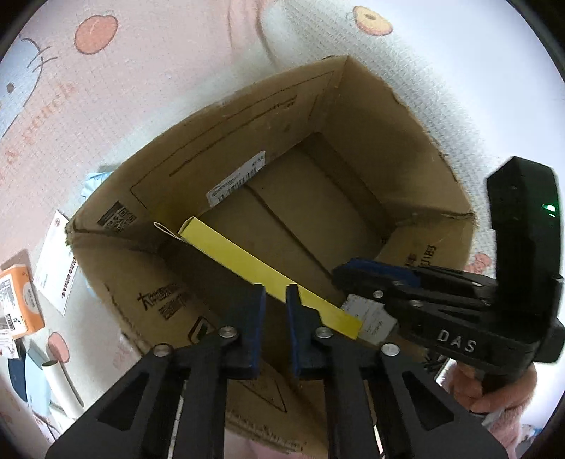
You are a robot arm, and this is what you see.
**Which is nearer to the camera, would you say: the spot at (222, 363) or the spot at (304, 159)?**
The spot at (222, 363).

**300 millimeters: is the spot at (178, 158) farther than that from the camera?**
No.

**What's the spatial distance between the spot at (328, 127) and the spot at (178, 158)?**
Approx. 206 millimeters.

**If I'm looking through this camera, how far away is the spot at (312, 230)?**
Approx. 264 millimeters.

